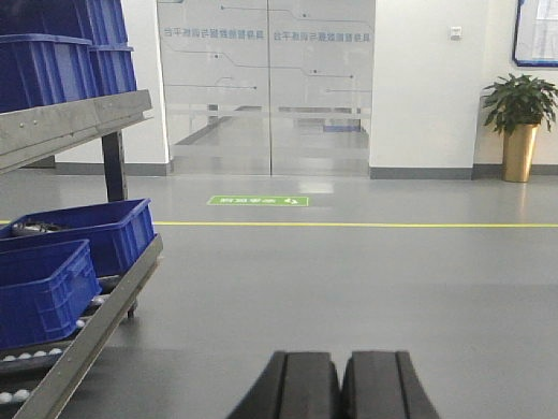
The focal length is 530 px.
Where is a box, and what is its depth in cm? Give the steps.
Pixel: (46, 69)
Opposite edges: (48, 34), (48, 104)
Size in pixels = 104 - 34 = 70 px
True size ~ 14.8 cm
Depth = focal length * true size / size in pixels = 530 * 14.8 / 70 = 112.1 cm
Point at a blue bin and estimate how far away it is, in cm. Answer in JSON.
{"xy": [48, 282], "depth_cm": 123.7}
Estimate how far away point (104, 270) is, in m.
1.654
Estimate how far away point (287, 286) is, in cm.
244.4
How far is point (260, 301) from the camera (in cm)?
228.8
